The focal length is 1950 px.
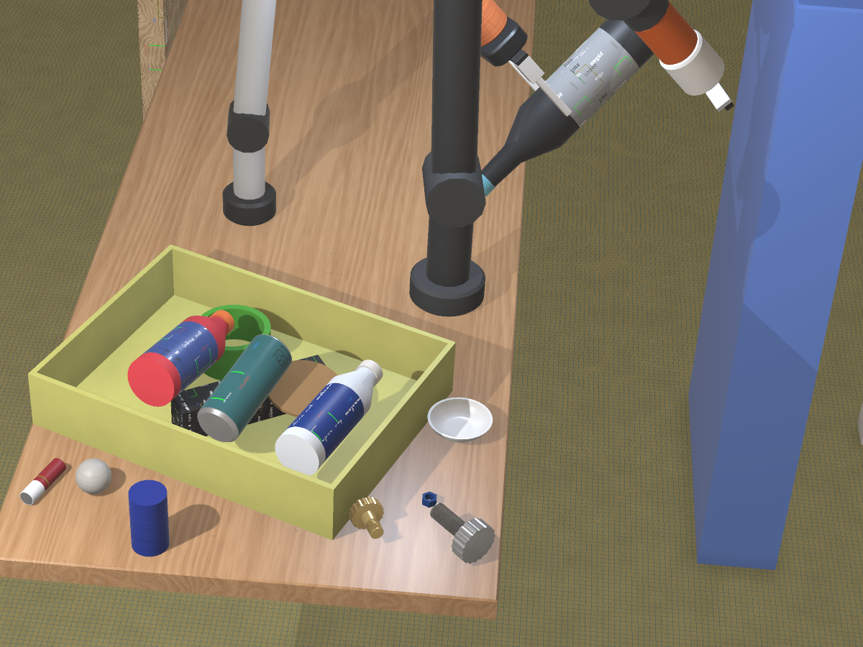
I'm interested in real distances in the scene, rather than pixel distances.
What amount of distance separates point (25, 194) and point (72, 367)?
206.3 centimetres

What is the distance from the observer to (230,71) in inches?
116.11

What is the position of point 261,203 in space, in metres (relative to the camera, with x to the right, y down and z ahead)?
(-0.227, -0.161, 2.608)

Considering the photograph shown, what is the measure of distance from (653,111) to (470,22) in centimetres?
249.9

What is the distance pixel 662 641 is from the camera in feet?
10.843

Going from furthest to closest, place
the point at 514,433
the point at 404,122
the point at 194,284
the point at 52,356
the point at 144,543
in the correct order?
1. the point at 514,433
2. the point at 404,122
3. the point at 194,284
4. the point at 52,356
5. the point at 144,543

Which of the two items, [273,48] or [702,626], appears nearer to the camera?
[273,48]

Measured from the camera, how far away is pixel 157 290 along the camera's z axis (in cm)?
244.3

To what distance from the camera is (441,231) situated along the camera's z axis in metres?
2.427

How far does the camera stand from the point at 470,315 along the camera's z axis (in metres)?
2.488

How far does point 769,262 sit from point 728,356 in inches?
9.41

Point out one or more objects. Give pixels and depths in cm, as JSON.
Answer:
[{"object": "cylinder", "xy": [149, 517], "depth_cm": 208.0}, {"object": "bolt", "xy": [464, 533], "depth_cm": 210.4}]

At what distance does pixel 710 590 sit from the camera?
3408 mm

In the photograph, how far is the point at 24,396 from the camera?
3.741 metres

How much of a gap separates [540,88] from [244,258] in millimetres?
447

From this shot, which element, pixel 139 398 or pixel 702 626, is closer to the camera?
pixel 139 398

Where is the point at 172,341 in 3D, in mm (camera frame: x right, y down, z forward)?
(-297, 21, 2233)

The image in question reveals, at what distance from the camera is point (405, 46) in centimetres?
303.6
